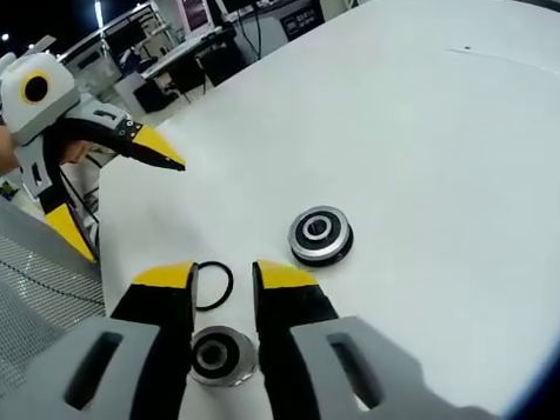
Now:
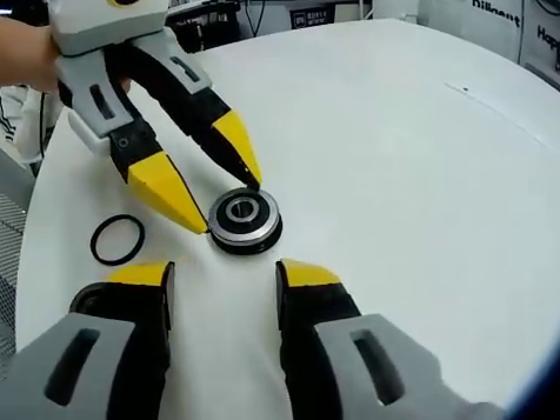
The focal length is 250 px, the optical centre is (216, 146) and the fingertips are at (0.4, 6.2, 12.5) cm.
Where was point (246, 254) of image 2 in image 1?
[327, 265]
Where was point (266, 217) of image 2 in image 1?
[338, 229]
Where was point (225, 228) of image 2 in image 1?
[305, 247]
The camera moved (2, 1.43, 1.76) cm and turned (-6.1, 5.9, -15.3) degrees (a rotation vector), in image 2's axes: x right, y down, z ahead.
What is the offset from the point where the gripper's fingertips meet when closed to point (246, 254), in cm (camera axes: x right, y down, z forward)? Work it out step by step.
Same point in image 1: (327, 265)
Lens distortion: too large to triangulate
Depth by eye ≈ 13.4 cm
Right of the camera ≈ 1.7 cm
Down from the camera ≈ 6.3 cm
From the fingertips = (right, down, depth) - fingertips = (1.7, 6.3, 13.4) - (0.4, 6.2, 12.5) = (1.3, 0.1, 0.9) cm
Between the fingers? maybe
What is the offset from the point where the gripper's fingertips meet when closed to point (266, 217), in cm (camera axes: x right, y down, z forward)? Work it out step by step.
Same point in image 1: (338, 229)
Lens distortion: too large to triangulate
Depth by eye ≈ 13.7 cm
Right of the camera ≈ 2.9 cm
Down from the camera ≈ 4.1 cm
From the fingertips = (right, down, depth) - fingertips = (2.9, 4.1, 13.7) - (0.4, 6.2, 12.5) = (2.5, -2.1, 1.2) cm
Between the fingers? no
